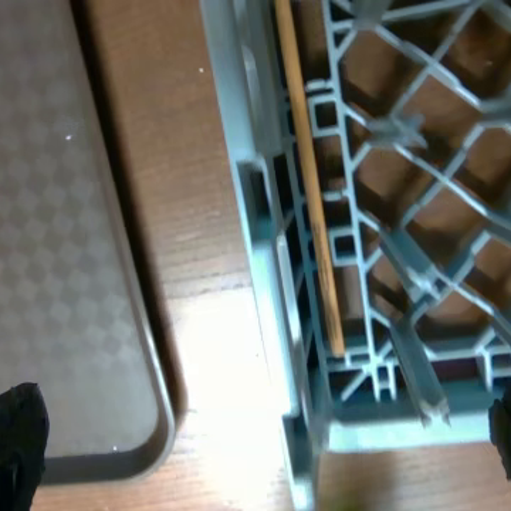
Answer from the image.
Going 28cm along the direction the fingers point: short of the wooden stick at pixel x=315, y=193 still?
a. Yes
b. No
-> b.
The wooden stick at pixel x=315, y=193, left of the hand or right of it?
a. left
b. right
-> b.
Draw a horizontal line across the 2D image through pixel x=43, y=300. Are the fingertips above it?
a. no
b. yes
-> a.
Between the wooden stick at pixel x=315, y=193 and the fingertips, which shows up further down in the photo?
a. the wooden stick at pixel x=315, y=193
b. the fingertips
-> b.
